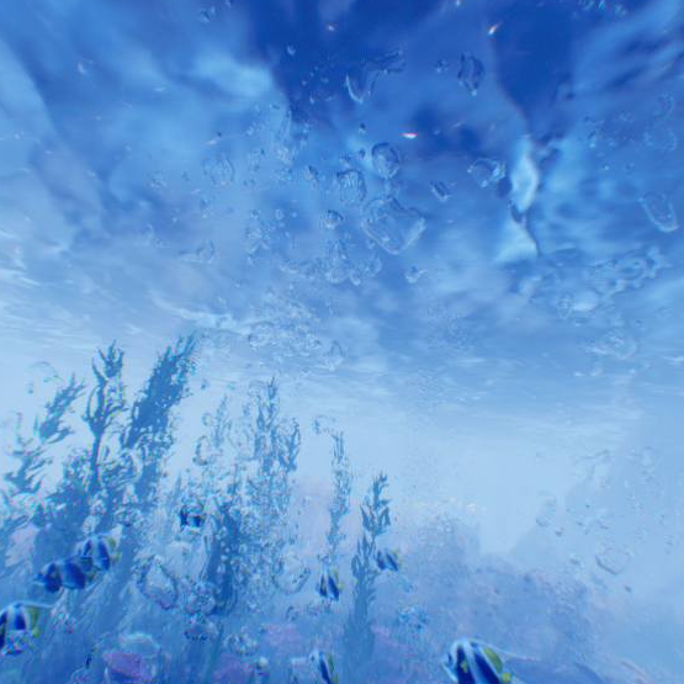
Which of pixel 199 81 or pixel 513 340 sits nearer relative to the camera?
pixel 199 81

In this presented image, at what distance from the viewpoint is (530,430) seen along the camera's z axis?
37347 millimetres

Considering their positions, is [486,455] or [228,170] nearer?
[228,170]

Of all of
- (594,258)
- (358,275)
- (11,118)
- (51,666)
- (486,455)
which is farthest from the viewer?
(486,455)

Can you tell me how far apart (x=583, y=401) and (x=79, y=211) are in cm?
2824

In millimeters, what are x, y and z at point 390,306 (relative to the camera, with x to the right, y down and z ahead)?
(1985, -1442, 16290)

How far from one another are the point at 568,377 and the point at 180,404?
5128cm

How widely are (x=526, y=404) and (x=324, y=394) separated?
16.4 metres

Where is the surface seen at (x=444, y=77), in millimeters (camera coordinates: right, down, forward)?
(1823, -4699, 7225)

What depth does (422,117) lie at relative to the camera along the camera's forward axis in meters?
8.04

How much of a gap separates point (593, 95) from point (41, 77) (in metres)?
10.8

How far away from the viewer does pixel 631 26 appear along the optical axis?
20.1ft

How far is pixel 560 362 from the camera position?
64.2 feet

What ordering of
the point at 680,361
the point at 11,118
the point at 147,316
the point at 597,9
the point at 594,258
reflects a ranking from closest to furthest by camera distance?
1. the point at 597,9
2. the point at 11,118
3. the point at 594,258
4. the point at 680,361
5. the point at 147,316

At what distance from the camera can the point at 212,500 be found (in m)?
38.9

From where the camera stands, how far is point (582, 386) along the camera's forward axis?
2253cm

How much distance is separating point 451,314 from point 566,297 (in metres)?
4.13

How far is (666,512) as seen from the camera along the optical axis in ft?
81.5

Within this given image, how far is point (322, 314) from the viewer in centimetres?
1815

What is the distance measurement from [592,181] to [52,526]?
15773 millimetres

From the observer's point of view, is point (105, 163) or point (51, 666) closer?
point (51, 666)

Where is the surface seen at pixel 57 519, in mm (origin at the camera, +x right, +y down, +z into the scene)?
(-7786, 4870, 10552)

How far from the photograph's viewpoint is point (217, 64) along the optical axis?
761 centimetres
